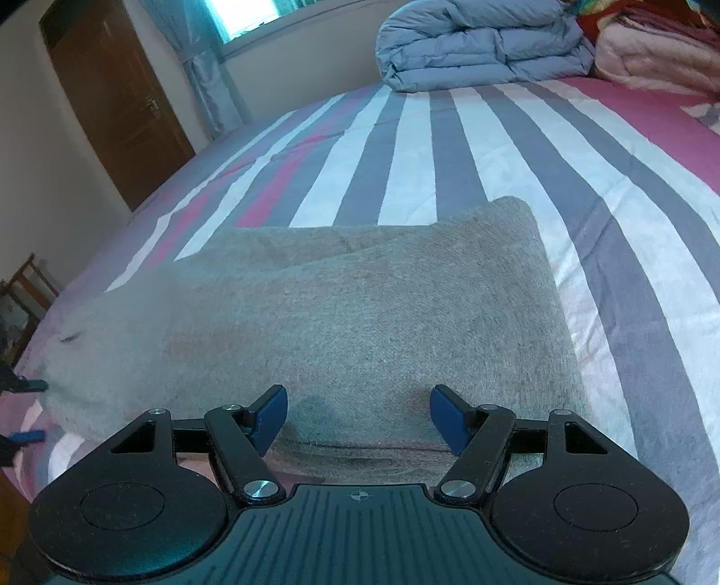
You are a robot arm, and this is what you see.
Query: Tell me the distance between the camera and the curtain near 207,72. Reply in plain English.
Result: 1247 millimetres.
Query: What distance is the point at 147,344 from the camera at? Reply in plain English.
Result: 272 millimetres, roughly.
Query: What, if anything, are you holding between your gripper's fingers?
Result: I'm not holding anything; my gripper's fingers are open in front of the grey cloth.
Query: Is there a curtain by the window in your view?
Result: Yes, a curtain hangs beside the window.
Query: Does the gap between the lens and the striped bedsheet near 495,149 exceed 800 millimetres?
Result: nope
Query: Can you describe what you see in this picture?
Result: A folded grey cloth lies on a bed with a striped sheet, with folded bedding at the far end, a door and a curtained window in the background, and my gripper in the foreground.
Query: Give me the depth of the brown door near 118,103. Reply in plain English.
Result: Close to 1418 millimetres.
